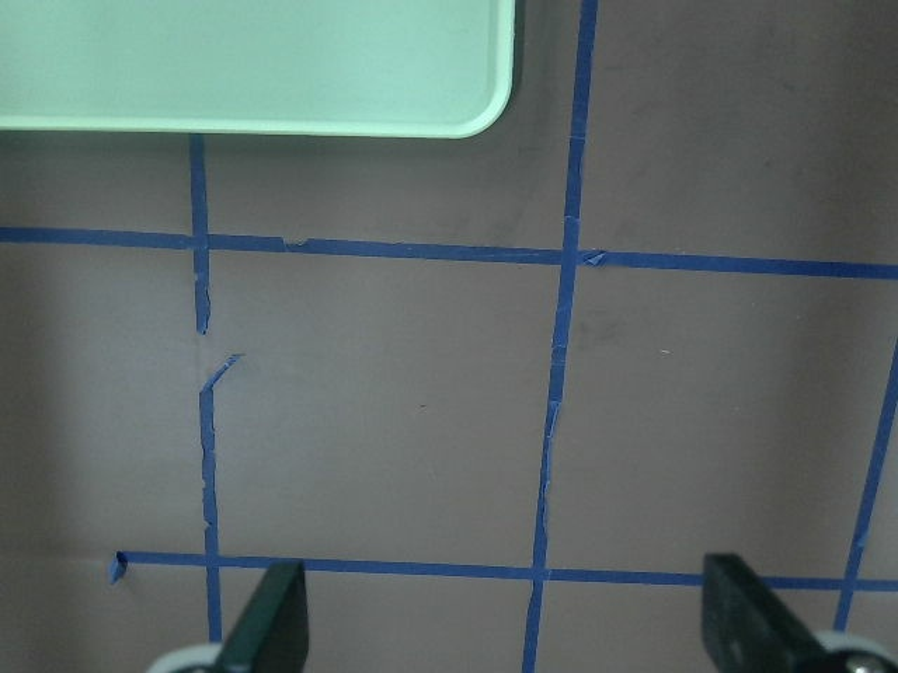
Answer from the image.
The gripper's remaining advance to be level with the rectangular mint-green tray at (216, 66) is 10.1 in.
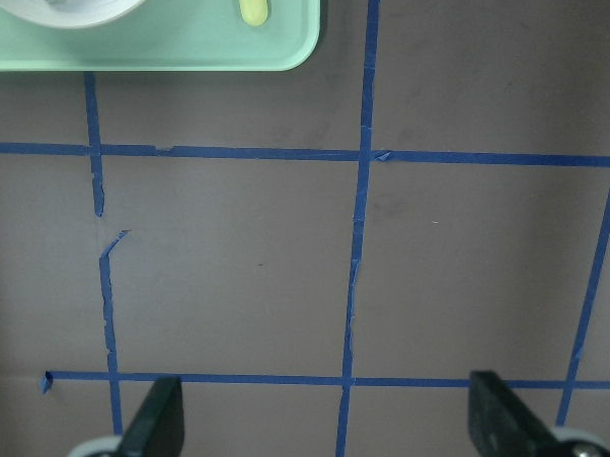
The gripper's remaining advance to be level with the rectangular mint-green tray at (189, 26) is 9.8 in.
